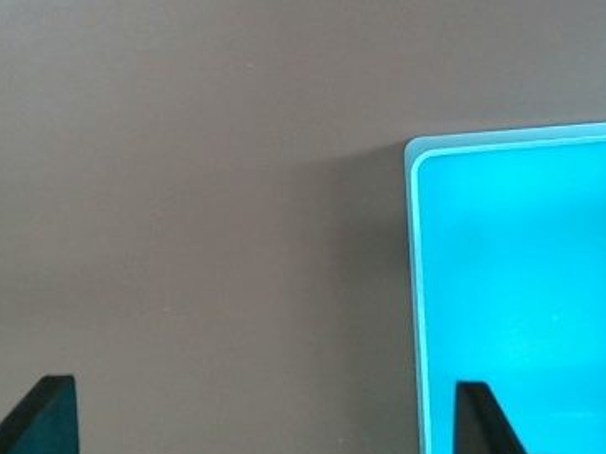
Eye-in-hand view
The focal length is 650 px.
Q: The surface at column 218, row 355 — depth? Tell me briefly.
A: That's 21.1 inches.
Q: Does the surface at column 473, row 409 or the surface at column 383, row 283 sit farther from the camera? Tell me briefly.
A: It's the surface at column 383, row 283.
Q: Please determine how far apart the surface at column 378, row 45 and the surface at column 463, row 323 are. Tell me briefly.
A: They're about 9.1 inches apart.
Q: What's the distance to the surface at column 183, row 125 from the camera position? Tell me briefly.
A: 19.0 inches or so.
